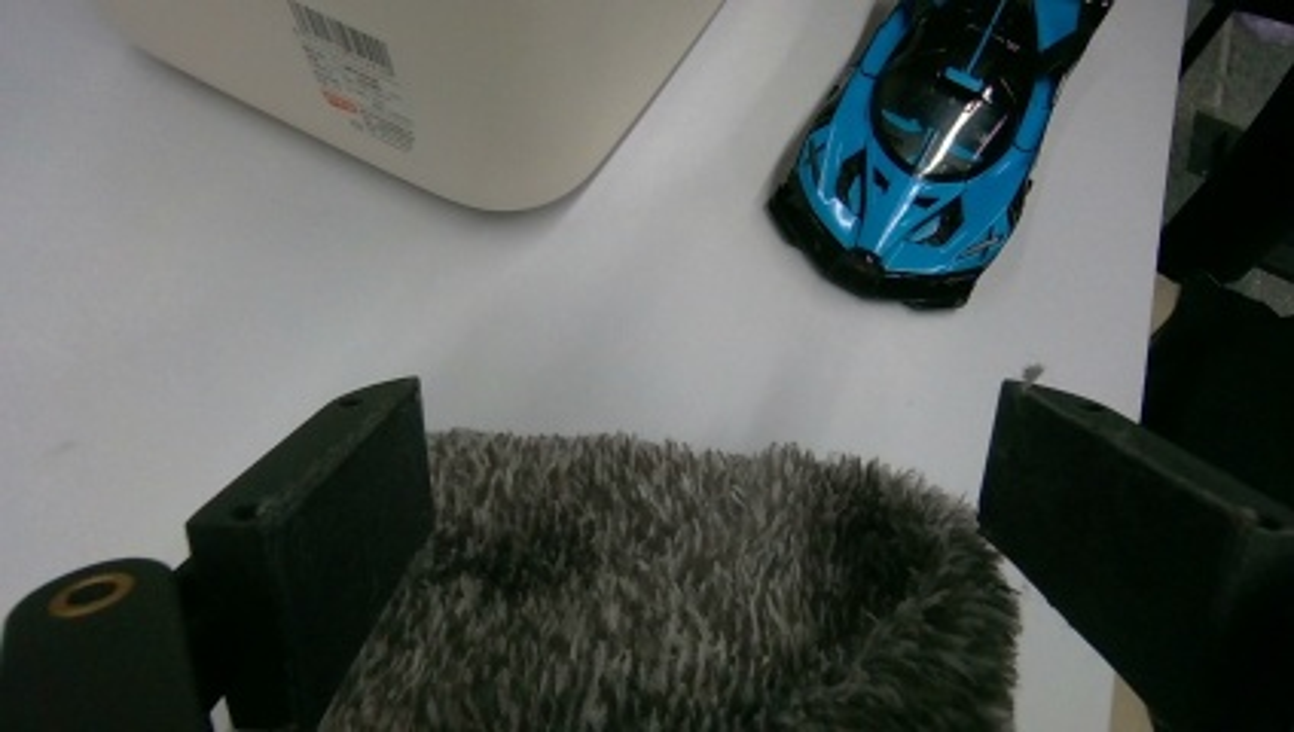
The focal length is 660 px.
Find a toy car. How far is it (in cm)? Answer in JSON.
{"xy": [895, 205], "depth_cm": 19.3}
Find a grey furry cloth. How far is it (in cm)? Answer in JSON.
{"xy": [654, 587], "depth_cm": 10.6}
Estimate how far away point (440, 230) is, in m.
0.197
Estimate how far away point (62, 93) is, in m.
0.203
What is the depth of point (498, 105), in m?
0.146
